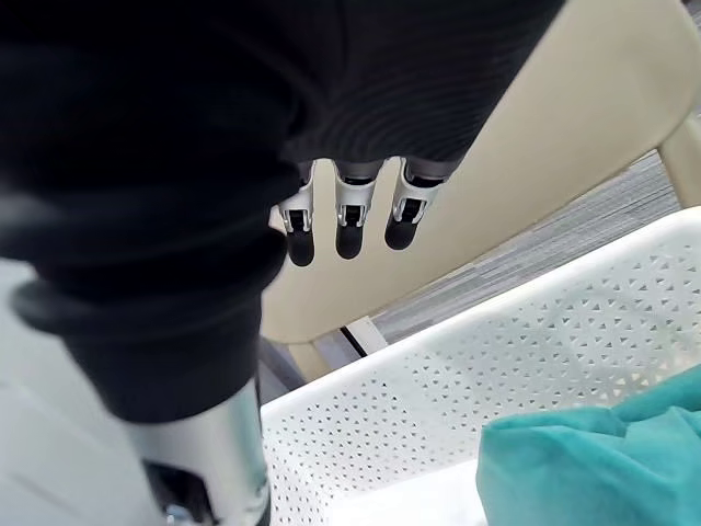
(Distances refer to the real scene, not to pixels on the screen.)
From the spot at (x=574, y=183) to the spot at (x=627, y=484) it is 19.9 cm.
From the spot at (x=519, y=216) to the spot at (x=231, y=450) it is 27.6 cm.
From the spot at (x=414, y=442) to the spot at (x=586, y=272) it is 19.2 cm.
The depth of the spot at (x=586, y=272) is 21.7 cm.
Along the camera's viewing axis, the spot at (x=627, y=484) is 17.1 cm out.
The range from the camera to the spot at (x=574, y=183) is 25.1 cm.
